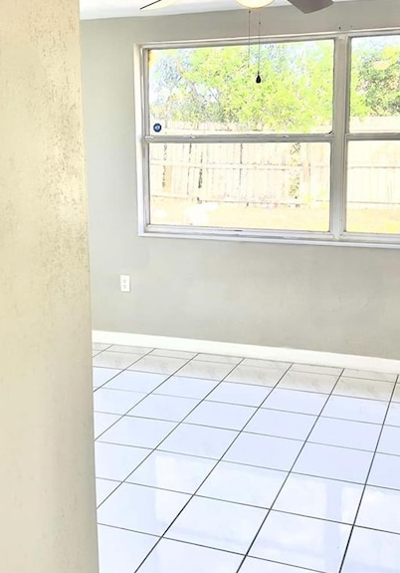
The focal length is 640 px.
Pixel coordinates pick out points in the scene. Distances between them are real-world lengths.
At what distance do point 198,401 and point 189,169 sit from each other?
1674 millimetres

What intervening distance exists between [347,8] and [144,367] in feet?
8.74

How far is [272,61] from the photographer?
4.21 m

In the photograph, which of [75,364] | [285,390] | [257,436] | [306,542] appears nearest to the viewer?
[75,364]

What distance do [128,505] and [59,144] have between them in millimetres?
1643

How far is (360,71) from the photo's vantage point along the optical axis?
13.2 feet

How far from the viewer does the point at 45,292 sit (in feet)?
5.77

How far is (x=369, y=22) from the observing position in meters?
3.89

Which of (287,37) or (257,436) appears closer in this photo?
(257,436)

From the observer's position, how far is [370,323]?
4.25 meters

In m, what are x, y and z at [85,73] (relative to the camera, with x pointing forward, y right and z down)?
(4.60, -0.84, -1.55)

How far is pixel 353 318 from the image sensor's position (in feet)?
14.0

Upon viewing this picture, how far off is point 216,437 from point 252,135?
2.08 metres

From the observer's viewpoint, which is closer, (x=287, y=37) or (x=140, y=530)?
(x=140, y=530)

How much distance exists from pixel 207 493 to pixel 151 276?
7.11 ft

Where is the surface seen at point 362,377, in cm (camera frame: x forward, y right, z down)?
(421, 105, 58)

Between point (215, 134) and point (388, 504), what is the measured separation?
269 centimetres

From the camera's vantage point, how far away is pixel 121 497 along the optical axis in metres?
2.82

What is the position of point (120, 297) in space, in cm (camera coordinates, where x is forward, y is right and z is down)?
(487, -59, 8)

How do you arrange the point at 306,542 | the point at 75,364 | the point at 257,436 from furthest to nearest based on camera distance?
the point at 257,436
the point at 306,542
the point at 75,364

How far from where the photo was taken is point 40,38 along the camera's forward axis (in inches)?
64.3

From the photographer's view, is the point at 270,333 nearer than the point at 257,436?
No

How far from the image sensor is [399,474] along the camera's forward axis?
3.00m
